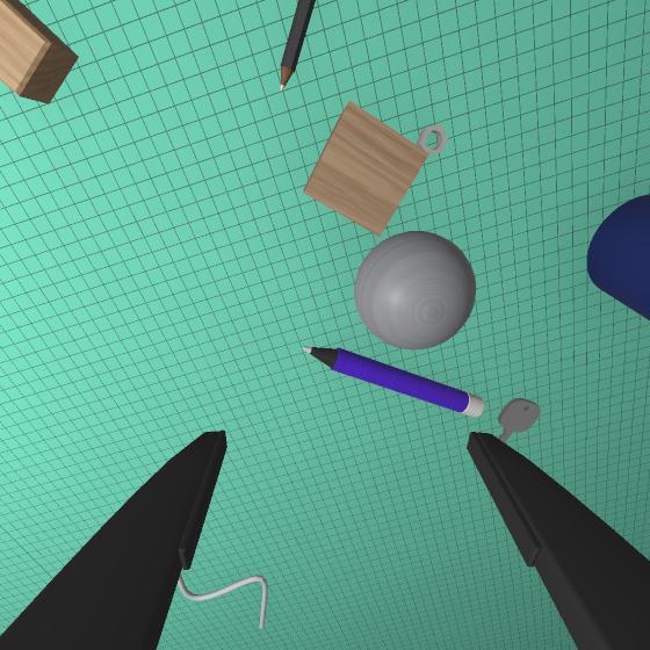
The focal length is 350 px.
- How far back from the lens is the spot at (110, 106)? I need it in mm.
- 174mm.
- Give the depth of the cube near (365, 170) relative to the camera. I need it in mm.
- 154mm.
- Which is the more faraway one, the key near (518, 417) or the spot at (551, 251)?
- The key near (518, 417).
